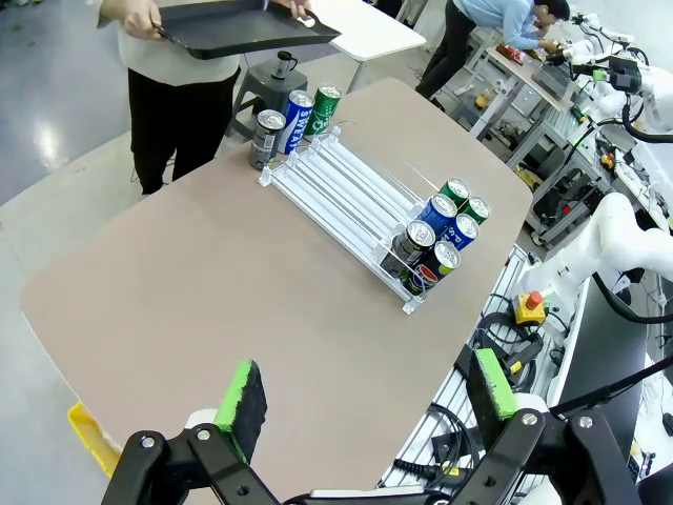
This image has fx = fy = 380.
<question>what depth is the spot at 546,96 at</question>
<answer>Approximately 177.5 cm.</answer>
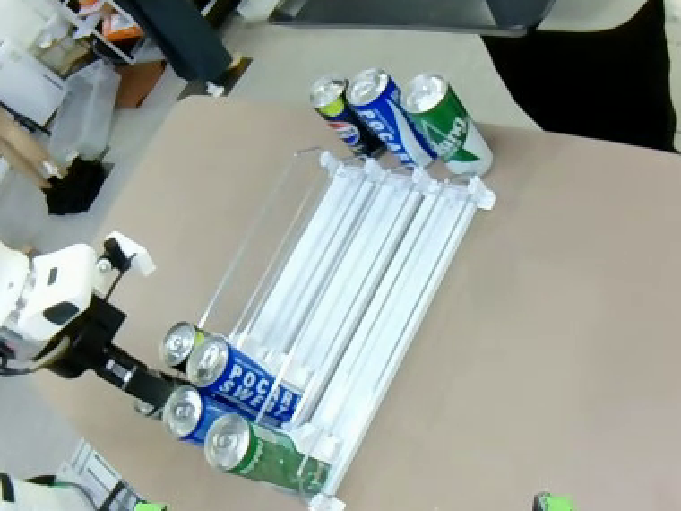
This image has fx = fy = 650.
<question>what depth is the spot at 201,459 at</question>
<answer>Approximately 75.1 cm.</answer>
